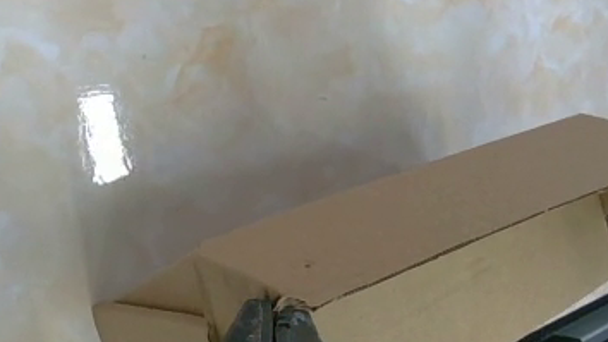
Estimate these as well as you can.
<question>Please say if the box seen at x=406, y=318 is on the left or right of the tool.
(a) right (b) left</question>
<answer>a</answer>
<question>From the fingertips, how far forward (along the gripper axis) is the box?
(a) 3 centimeters (b) 4 centimeters</question>
<answer>a</answer>
